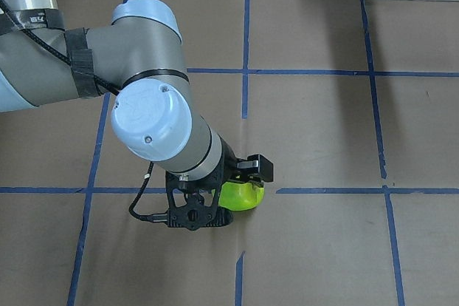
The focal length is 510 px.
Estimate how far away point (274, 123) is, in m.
0.923
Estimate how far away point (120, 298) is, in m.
0.761
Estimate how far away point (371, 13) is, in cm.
105.8
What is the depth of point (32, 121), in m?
0.900
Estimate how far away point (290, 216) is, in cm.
83.4
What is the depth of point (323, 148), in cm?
90.0
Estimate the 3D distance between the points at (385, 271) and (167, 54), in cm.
47.8
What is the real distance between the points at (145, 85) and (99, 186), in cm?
38.8
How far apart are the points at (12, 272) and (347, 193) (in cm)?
53.2
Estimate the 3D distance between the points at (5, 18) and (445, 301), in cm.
70.3
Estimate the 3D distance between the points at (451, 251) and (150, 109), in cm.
55.0
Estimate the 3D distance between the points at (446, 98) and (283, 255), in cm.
42.3
